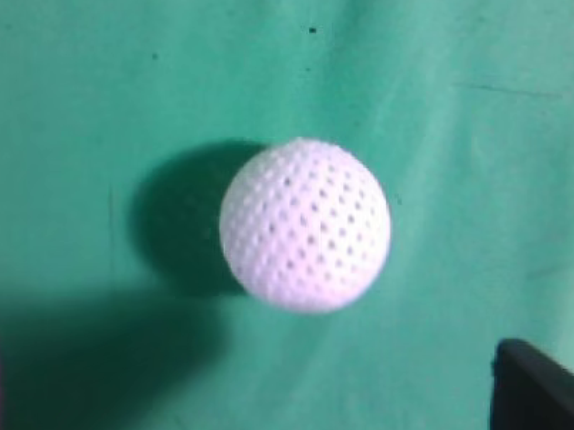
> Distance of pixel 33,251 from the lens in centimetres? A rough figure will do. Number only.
19
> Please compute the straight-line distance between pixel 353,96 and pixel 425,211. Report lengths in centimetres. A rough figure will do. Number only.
4
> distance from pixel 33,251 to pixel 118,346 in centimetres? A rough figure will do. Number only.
4
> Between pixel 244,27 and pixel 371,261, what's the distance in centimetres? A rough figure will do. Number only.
7
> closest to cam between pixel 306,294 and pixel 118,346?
pixel 306,294
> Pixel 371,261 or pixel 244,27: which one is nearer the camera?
pixel 371,261
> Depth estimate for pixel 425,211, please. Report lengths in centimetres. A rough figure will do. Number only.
19
